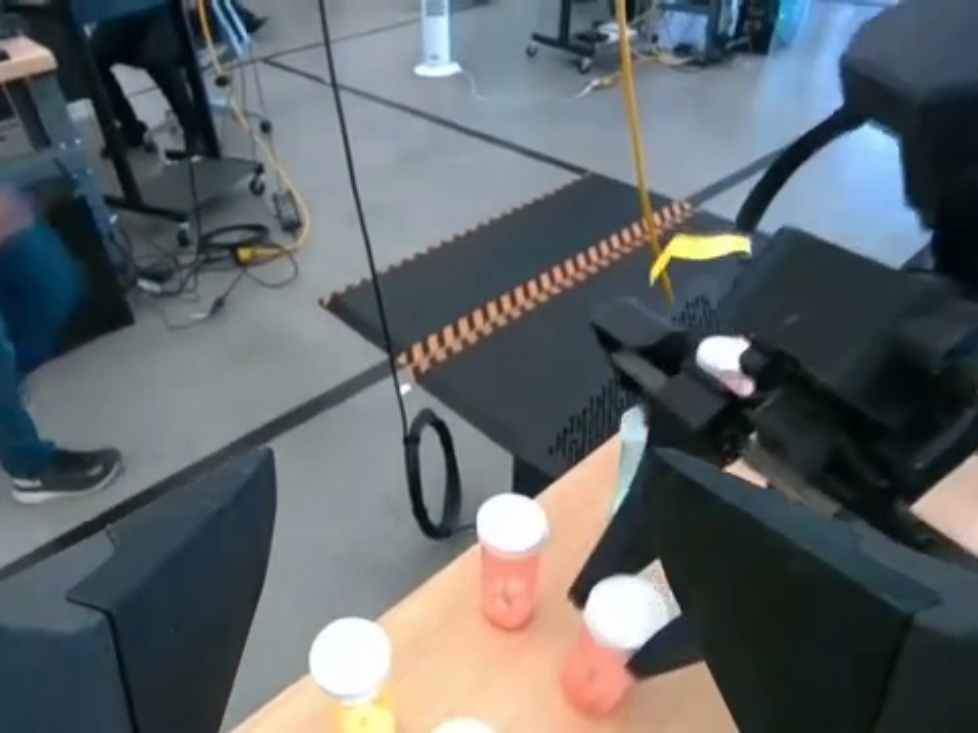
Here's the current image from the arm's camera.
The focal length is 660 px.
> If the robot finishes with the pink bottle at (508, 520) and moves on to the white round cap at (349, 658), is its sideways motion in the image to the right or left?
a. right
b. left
b. left
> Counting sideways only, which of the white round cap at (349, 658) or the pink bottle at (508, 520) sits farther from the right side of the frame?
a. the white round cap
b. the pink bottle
a. the white round cap
